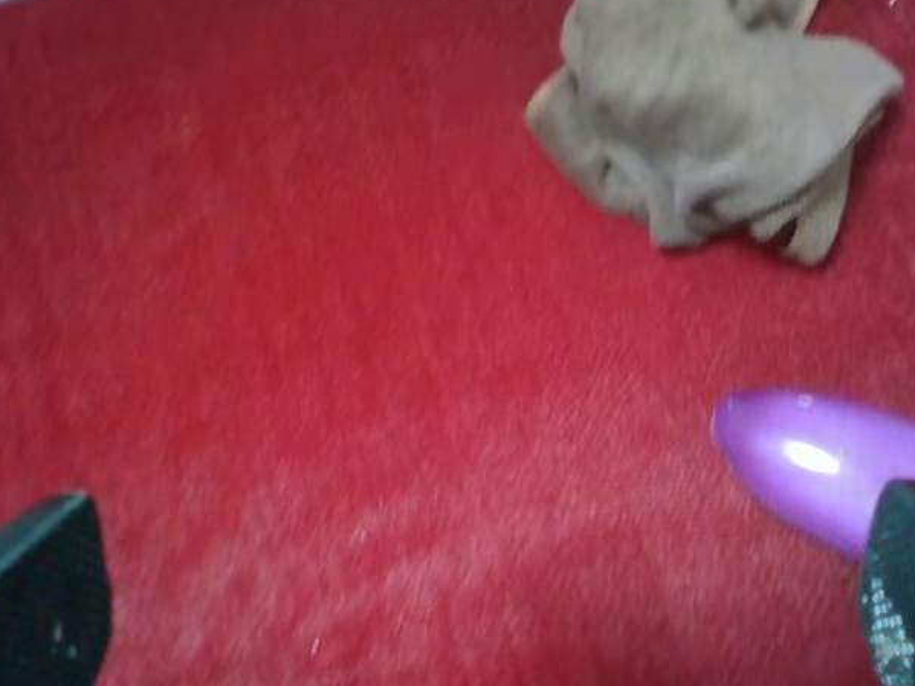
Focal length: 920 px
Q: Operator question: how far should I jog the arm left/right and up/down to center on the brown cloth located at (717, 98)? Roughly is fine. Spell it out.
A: Right by eight centimetres, up by two centimetres
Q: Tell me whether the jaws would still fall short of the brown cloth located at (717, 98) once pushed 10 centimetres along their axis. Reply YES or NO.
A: YES
